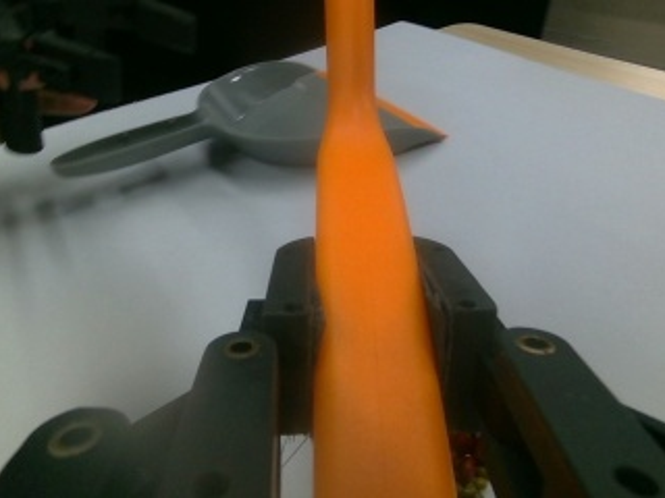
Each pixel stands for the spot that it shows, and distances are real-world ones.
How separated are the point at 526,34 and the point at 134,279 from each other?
4.224ft

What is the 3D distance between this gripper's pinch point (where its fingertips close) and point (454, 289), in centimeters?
3.6

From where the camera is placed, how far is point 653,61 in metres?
1.265

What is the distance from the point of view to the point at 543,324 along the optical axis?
199mm

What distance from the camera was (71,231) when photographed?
0.289 metres

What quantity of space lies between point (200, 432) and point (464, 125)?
0.331 metres

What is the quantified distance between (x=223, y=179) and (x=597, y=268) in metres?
0.236

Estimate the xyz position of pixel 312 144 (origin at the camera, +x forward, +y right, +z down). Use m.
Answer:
(0.295, -0.013, -0.069)

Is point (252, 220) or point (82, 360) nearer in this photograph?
point (82, 360)

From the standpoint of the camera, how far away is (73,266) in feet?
0.861

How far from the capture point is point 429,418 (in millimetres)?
70

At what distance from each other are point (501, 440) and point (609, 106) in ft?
1.155

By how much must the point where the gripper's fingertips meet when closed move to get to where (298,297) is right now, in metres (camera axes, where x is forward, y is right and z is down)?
(-0.032, -0.012, 0.002)

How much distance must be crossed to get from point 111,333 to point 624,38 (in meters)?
1.572

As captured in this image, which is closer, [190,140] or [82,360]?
[82,360]

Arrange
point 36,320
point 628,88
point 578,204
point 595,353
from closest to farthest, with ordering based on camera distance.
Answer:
point 595,353, point 36,320, point 578,204, point 628,88

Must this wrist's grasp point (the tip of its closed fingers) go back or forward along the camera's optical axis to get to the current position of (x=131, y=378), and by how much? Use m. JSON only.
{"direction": "forward", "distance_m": 0.086}

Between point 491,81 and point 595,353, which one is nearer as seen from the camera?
point 595,353

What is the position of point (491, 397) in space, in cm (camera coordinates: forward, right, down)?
(7.1, 2.5, 2.3)

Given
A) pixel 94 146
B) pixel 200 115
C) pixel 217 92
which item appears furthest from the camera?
pixel 217 92

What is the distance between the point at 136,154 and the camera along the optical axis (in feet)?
0.962

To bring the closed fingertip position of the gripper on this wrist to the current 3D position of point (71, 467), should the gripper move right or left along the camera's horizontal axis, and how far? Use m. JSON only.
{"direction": "left", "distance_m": 0.035}

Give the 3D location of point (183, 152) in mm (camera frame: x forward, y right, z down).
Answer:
(355, -118, -77)

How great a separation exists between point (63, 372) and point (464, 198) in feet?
0.763

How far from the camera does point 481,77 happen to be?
1.324 ft

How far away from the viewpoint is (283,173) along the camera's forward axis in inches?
12.52

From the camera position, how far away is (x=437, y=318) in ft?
0.259
